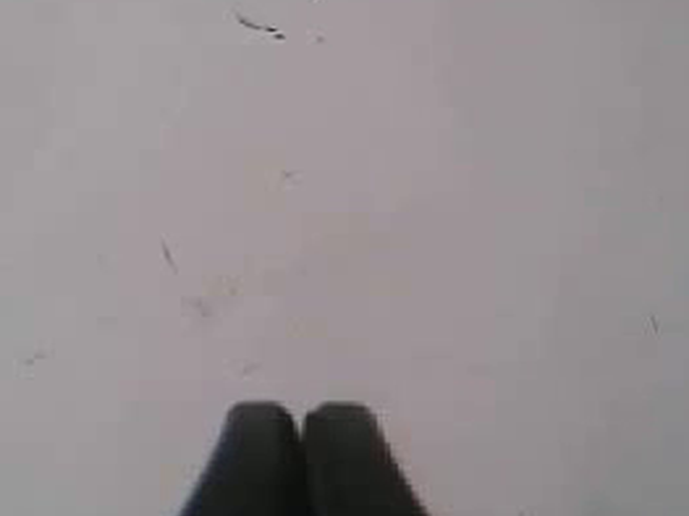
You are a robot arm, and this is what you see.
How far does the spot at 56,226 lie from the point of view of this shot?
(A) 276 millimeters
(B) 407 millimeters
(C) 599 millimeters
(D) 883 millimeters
(A)

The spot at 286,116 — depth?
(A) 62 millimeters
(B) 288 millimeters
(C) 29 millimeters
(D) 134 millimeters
(B)

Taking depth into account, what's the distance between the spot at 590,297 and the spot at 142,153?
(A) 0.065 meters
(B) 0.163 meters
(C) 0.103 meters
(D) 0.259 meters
(C)

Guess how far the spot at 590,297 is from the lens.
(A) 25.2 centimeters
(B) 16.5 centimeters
(A)

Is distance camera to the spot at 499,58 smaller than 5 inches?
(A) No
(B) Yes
(A)

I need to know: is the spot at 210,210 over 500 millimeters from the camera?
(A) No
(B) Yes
(A)

